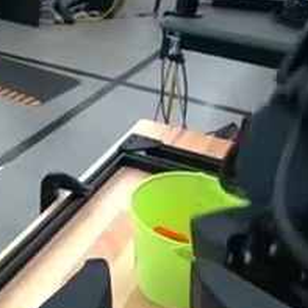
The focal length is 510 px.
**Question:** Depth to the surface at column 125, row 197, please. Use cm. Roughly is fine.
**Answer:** 79cm

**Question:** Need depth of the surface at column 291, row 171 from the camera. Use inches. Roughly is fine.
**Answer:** 12in

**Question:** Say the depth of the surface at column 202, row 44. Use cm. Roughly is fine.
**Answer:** 113cm

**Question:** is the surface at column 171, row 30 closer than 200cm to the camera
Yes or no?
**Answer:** yes

